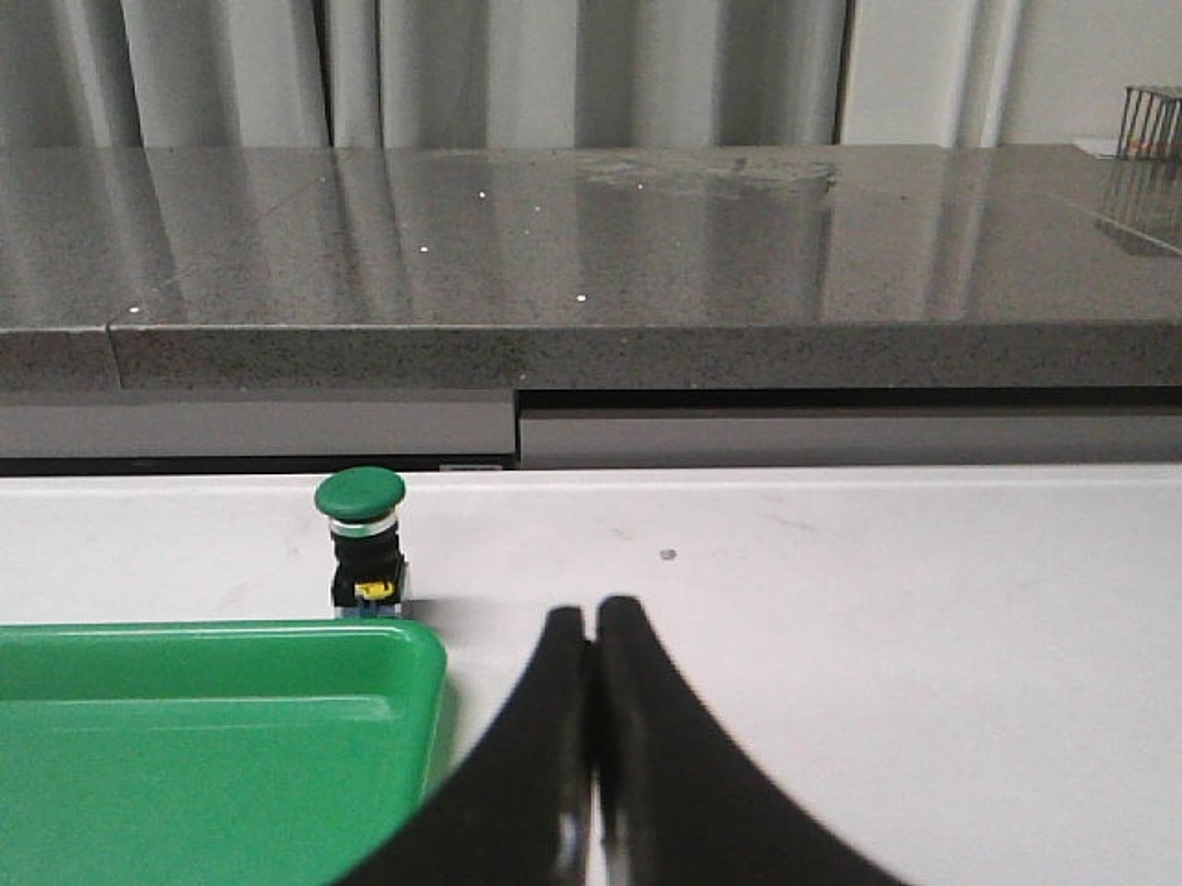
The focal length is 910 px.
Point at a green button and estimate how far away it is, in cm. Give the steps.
Pixel: (359, 493)
Edges: (316, 494), (403, 494)
Span in the image = 403 - 316 = 87 px
Actual span ≈ 3.7 cm
Depth = focal length · actual span / span in the image = 910 · 3.7 / 87 = 38.7 cm
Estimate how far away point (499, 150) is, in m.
1.055
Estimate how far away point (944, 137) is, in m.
1.065
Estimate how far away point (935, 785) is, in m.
0.353
